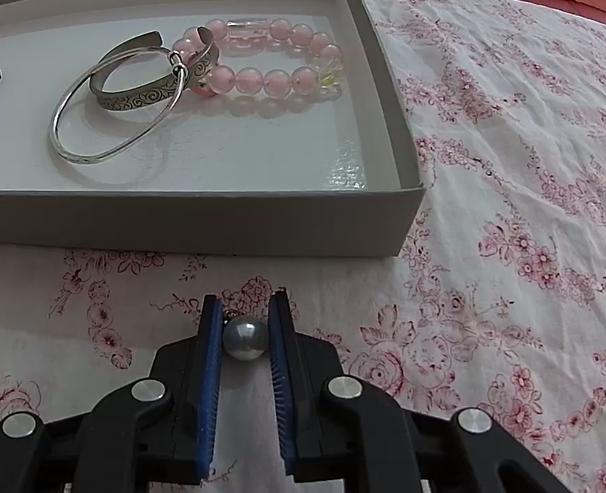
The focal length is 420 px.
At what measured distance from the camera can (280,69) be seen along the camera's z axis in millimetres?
183

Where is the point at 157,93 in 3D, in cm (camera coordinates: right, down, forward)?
(-6.2, -6.5, 16.6)

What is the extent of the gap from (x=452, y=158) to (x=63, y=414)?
0.580ft

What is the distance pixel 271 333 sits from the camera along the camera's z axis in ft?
0.355

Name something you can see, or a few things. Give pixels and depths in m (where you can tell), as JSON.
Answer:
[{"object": "tray", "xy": [109, 223], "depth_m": 0.120}, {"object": "grey pearl bead", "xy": [244, 338], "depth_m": 0.118}, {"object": "pink bead bracelet", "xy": [274, 58]}]

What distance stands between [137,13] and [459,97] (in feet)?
0.678

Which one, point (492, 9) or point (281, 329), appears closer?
point (281, 329)

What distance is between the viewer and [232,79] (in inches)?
7.04

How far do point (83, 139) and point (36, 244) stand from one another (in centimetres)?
6.0

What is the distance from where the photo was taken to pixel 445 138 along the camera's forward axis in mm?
182

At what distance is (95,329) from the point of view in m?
0.122

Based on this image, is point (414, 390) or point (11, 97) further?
point (11, 97)

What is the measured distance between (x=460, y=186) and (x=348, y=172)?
4.8 centimetres

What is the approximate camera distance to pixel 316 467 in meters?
0.070

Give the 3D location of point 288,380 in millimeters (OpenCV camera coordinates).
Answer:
(-3, 29, 87)

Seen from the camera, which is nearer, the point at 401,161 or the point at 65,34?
the point at 401,161

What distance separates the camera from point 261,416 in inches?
4.44

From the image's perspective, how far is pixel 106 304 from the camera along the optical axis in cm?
12.7
